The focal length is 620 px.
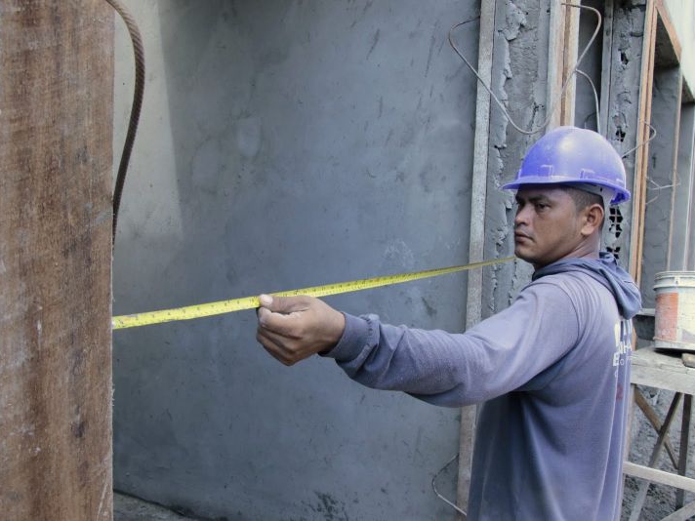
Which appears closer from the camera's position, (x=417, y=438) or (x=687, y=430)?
(x=417, y=438)

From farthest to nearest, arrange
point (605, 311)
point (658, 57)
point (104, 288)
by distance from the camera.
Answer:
point (658, 57) > point (605, 311) > point (104, 288)

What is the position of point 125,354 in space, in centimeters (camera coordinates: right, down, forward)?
(-166, 70, 462)

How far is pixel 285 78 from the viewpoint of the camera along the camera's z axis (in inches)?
149

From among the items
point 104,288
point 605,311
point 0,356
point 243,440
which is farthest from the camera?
point 243,440

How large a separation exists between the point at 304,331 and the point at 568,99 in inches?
100

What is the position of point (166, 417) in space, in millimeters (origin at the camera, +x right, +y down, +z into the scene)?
(-1289, 1116, 4410)

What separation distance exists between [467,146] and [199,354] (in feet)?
7.49

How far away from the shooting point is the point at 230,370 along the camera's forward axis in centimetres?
411

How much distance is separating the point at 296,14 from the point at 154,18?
47.9 inches

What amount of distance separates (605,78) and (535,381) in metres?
4.10

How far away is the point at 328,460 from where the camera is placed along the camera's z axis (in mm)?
3735

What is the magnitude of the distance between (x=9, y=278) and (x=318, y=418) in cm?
292

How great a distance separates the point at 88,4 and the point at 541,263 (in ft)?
4.69

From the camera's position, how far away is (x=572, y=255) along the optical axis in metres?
1.91

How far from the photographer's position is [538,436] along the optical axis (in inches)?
68.8

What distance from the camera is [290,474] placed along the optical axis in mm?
3876

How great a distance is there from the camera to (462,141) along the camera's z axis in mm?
3266

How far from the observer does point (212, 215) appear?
4121 mm

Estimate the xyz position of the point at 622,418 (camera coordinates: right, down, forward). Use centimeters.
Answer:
(86, 49, 195)

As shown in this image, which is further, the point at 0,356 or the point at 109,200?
the point at 109,200

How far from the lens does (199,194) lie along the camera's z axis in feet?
13.7

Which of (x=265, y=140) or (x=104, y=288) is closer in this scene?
(x=104, y=288)
